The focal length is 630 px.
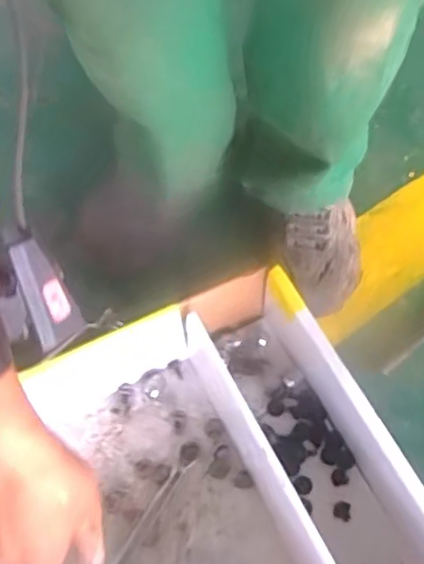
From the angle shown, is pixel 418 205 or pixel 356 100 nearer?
pixel 356 100

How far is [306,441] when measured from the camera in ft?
2.174

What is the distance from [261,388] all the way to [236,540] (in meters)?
0.154

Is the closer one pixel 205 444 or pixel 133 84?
pixel 133 84

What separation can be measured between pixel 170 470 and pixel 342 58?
431 mm

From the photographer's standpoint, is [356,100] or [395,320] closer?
[356,100]

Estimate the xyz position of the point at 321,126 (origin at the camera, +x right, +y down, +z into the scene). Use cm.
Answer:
(10.6, -14.9, 59.7)

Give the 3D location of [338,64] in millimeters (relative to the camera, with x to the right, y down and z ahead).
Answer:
(106, -181, 516)

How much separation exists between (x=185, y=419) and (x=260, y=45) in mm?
384

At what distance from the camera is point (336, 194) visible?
0.743 m

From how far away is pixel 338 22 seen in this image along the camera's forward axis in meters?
0.478

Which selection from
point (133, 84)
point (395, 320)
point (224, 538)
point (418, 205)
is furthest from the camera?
point (418, 205)

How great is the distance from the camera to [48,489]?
1.279ft

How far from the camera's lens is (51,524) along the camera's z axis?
39.9 centimetres

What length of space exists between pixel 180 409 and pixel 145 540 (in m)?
0.132

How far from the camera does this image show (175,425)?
2.219 ft

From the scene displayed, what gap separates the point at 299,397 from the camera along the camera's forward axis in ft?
2.234

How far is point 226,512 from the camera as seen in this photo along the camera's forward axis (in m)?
0.636

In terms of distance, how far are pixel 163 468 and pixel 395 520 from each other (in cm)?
23.7

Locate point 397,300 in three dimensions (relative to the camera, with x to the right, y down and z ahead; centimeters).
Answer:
(22.3, 2.2, 74.9)

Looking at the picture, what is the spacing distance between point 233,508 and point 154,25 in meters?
0.456

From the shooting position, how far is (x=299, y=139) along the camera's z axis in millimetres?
644

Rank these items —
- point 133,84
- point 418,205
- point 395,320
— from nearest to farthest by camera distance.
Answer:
point 133,84
point 395,320
point 418,205
